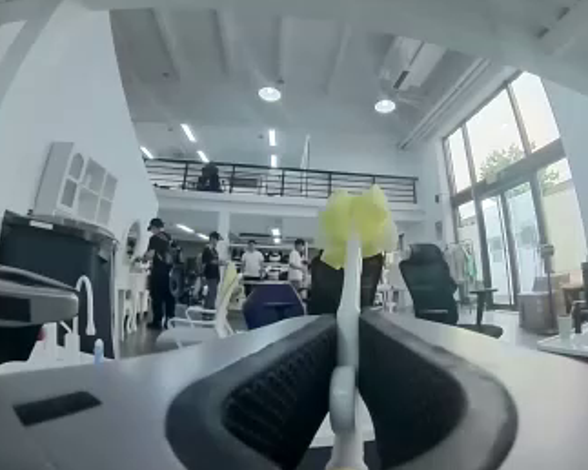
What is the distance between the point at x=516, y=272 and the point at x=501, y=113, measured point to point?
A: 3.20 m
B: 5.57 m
A
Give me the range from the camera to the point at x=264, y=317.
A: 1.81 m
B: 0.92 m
A
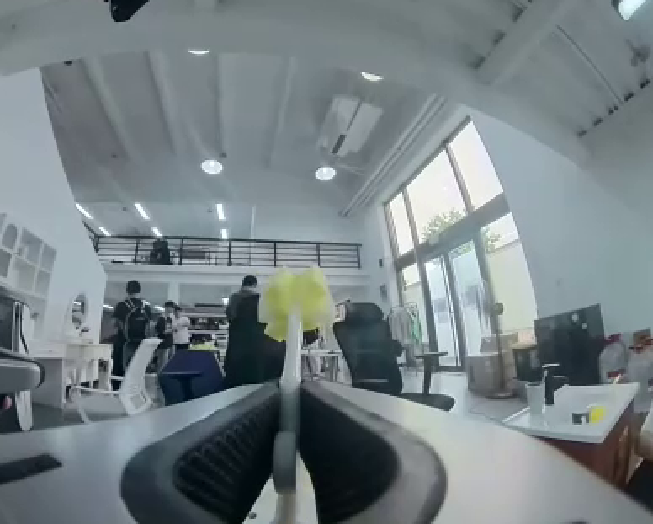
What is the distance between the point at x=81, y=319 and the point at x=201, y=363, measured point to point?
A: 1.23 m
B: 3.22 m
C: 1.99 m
B
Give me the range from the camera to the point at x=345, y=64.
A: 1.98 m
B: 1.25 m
B
